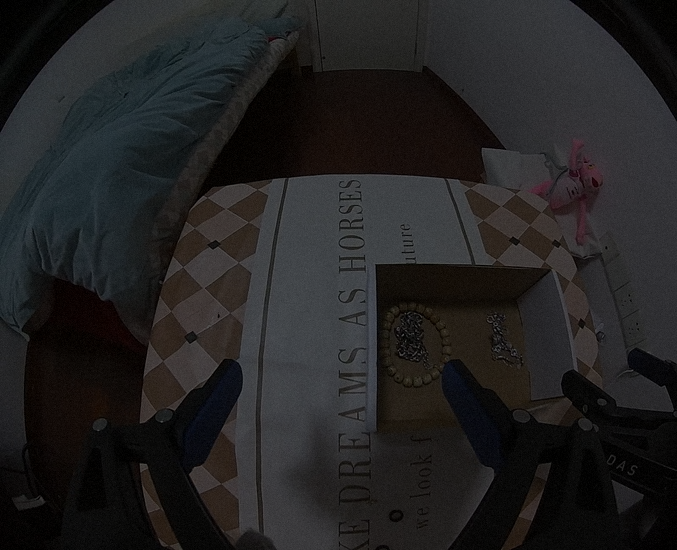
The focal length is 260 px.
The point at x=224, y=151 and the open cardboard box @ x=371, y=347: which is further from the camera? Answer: point at x=224, y=151
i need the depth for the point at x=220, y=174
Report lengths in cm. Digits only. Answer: 102.5
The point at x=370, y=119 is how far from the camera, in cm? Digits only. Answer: 117.3
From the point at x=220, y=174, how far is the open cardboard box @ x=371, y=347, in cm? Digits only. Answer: 117.4
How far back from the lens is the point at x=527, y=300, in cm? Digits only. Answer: 21.9
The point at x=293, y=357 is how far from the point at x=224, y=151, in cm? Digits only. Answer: 129.0
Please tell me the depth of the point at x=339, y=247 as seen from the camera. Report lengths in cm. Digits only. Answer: 28.2
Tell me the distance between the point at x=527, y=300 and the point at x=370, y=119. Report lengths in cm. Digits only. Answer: 131.9
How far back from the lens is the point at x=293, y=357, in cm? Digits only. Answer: 23.2
